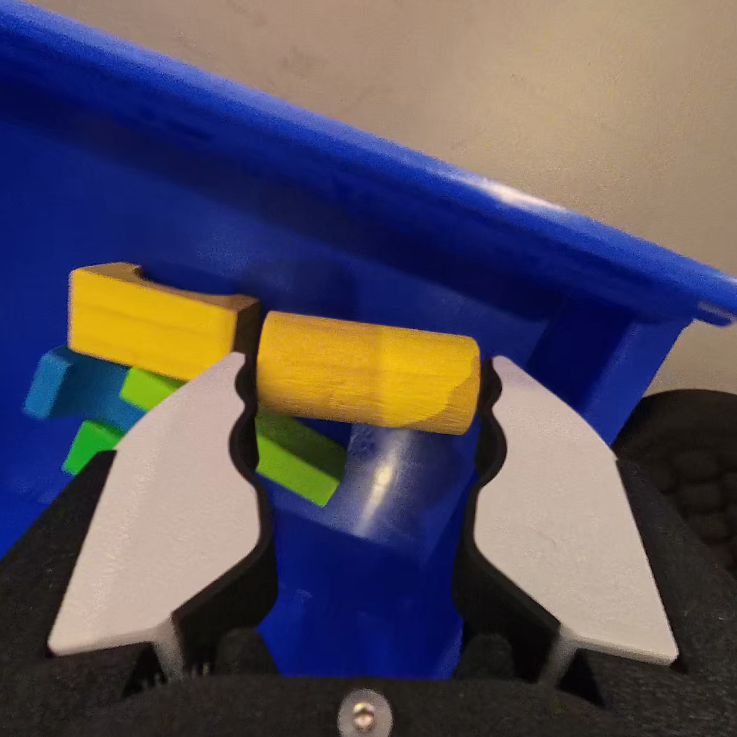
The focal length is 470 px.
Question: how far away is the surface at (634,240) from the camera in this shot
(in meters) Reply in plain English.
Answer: In camera coordinates, the surface at (634,240) has a depth of 0.086m.

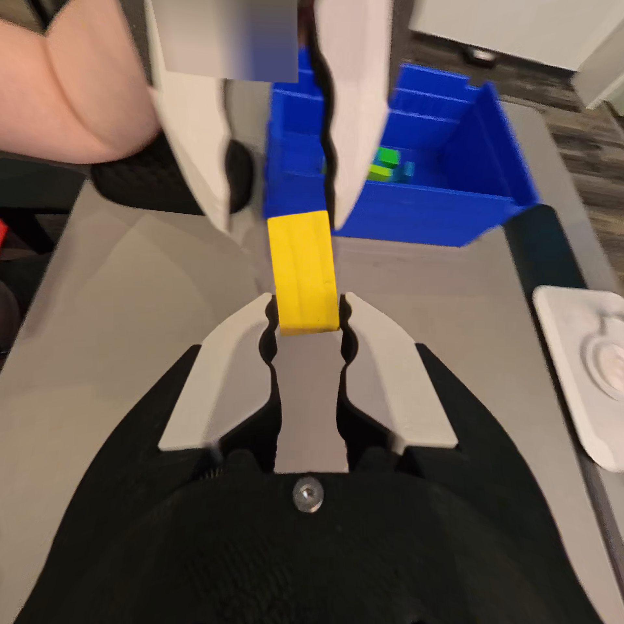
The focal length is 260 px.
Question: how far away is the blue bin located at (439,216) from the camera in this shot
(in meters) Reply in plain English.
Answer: In camera coordinates, the blue bin located at (439,216) has a depth of 0.304m.

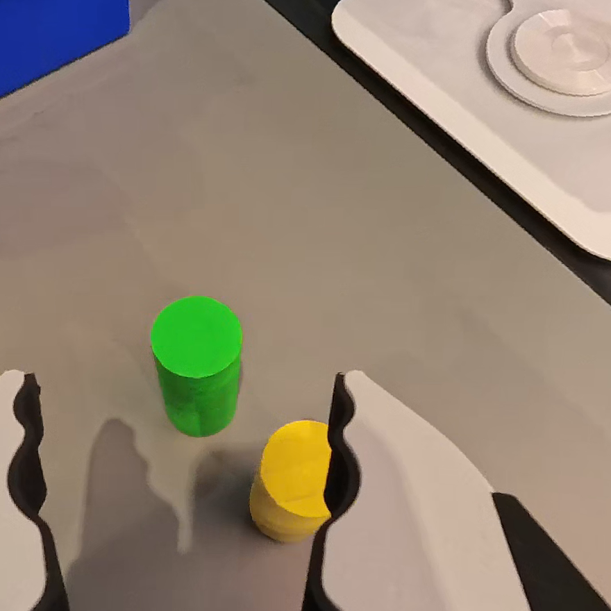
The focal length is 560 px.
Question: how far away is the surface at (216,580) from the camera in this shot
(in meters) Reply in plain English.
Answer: In camera coordinates, the surface at (216,580) has a depth of 0.197m.

